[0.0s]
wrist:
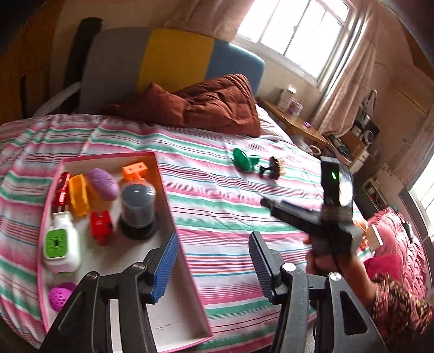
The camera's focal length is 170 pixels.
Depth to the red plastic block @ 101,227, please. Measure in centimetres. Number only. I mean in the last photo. 17.4
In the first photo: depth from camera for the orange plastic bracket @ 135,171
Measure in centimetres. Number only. 24.9
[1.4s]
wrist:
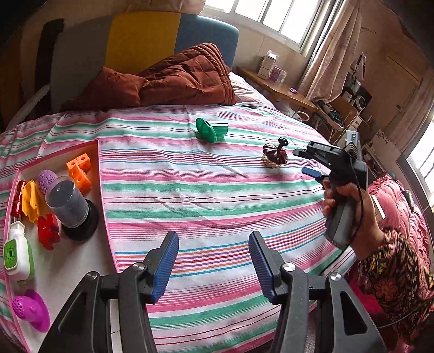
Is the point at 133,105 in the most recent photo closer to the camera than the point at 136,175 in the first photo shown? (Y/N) N
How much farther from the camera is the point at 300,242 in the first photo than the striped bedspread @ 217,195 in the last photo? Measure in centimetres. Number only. 4.1
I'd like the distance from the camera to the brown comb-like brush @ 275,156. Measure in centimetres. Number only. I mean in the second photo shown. 33.3
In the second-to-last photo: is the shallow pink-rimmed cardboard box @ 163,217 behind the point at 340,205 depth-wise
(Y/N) Y
